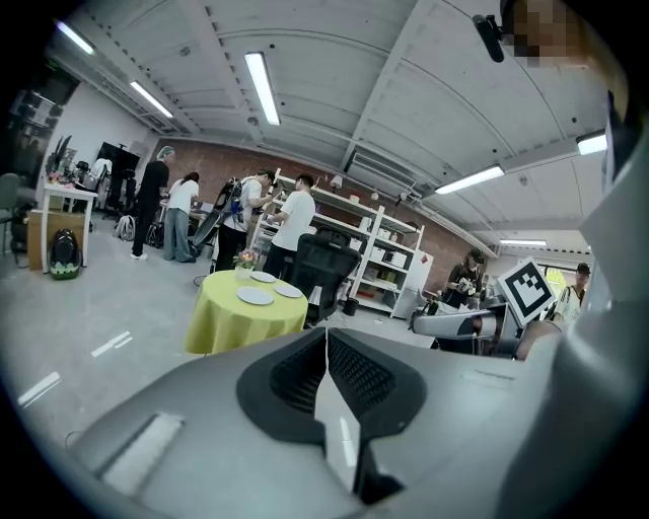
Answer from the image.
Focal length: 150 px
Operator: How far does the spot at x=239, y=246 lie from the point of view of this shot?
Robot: approximately 164 cm
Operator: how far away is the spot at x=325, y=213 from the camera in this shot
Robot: approximately 305 cm
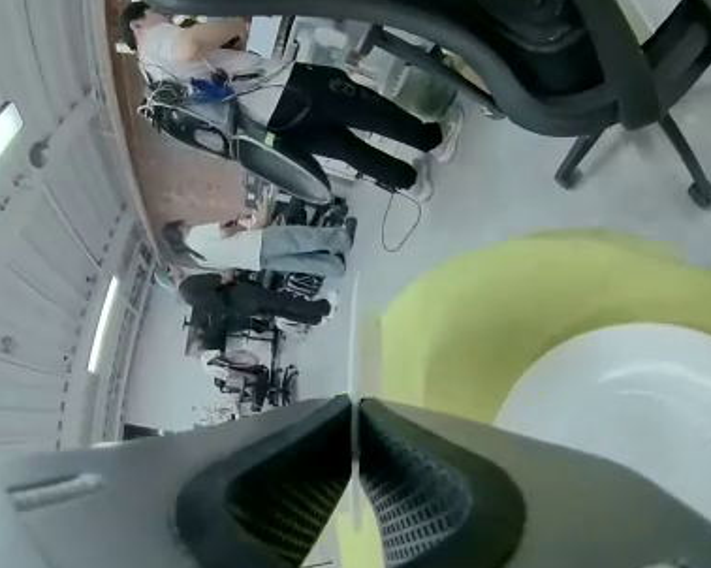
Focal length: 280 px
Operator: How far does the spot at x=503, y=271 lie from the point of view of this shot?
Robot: approximately 17 cm
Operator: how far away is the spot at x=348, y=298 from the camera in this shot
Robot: approximately 226 cm
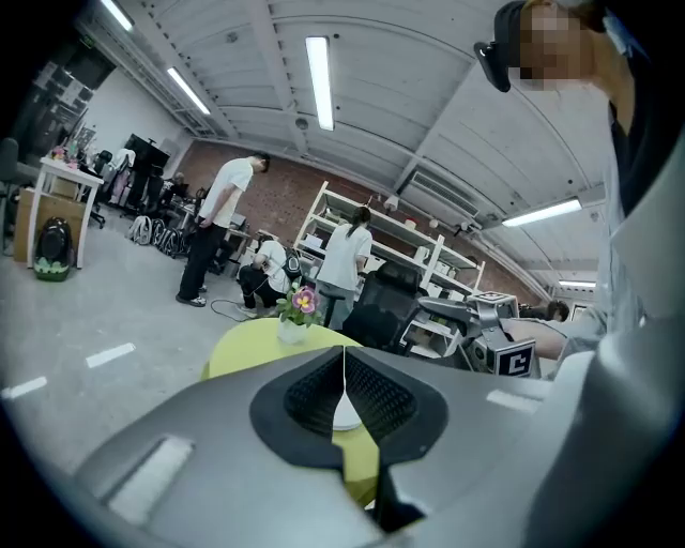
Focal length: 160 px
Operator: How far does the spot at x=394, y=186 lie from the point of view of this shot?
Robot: approximately 270 cm
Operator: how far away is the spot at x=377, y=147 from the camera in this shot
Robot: approximately 214 cm
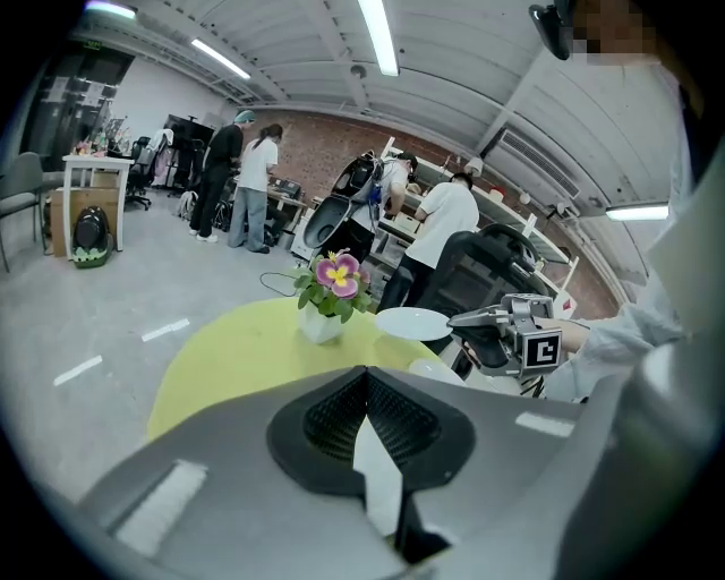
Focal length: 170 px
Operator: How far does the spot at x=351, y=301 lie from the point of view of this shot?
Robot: approximately 23 cm
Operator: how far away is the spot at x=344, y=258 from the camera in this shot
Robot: approximately 23 cm
